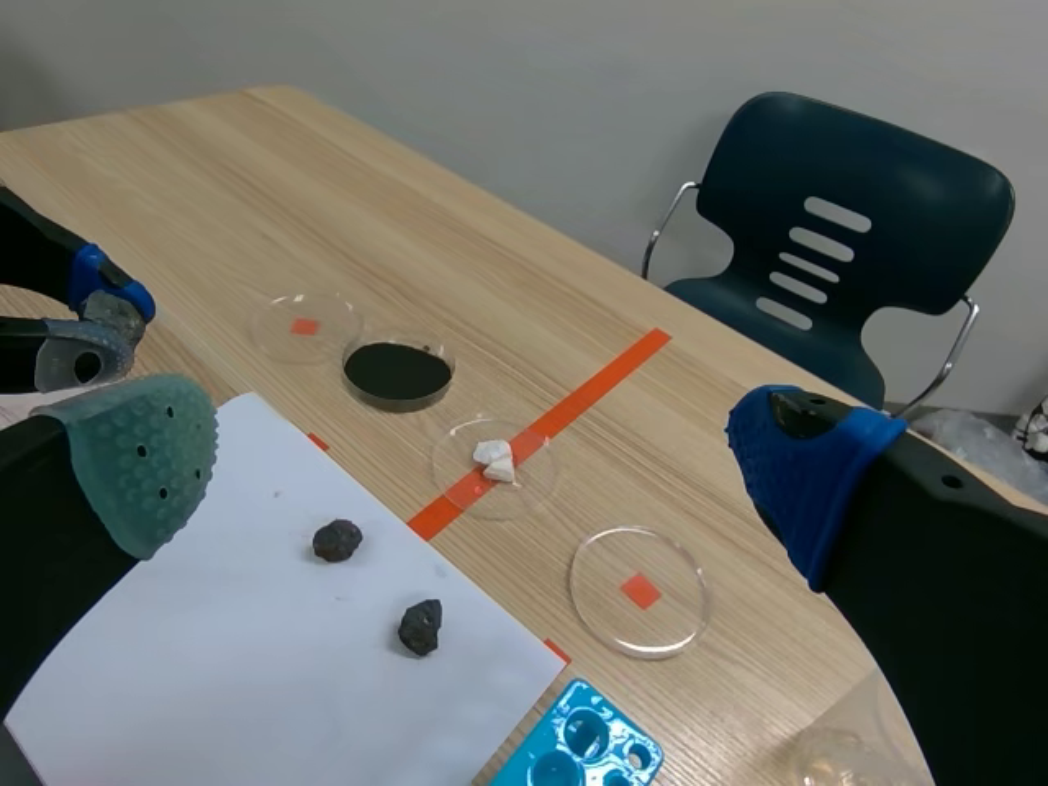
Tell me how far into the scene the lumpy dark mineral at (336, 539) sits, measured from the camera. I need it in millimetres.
371
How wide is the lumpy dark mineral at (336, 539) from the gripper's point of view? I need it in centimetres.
2.7
